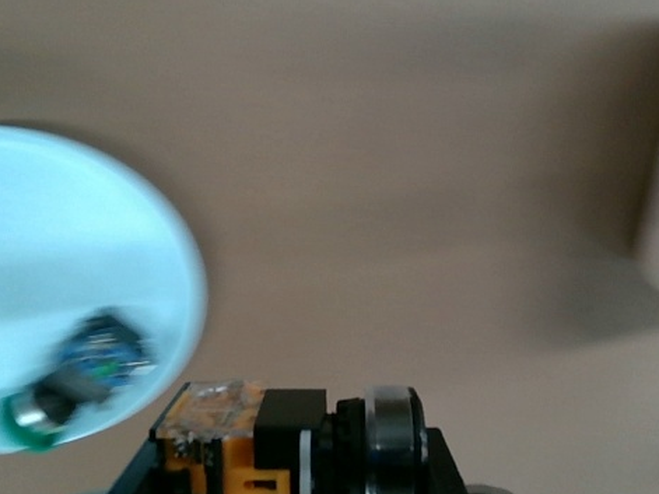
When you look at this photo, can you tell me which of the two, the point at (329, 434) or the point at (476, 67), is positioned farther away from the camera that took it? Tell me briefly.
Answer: The point at (476, 67) is more distant.
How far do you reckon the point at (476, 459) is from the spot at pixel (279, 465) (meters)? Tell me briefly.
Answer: My estimate is 0.403 m.
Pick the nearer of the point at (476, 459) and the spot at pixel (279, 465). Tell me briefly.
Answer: The spot at pixel (279, 465), by the look of it.
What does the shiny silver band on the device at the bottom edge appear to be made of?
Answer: Polished metal
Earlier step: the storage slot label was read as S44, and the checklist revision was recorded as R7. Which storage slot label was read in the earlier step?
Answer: The storage slot label was read as S44.
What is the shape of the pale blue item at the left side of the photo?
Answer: The pale blue item appears to be round.
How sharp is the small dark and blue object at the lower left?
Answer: Noticeably blurred
